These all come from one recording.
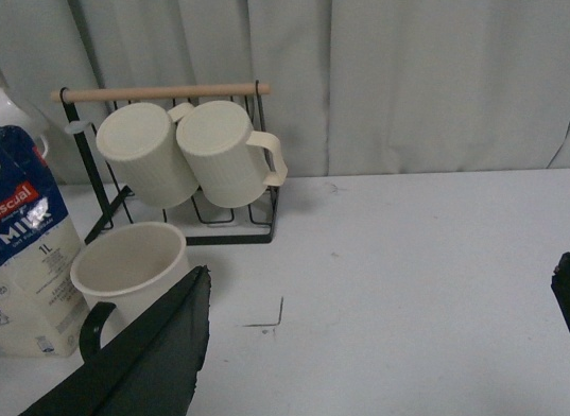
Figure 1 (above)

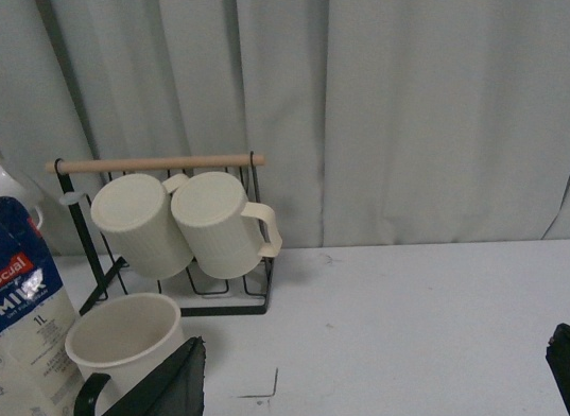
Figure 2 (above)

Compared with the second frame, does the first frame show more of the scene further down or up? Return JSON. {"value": "down"}
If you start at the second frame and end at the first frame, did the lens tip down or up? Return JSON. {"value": "down"}
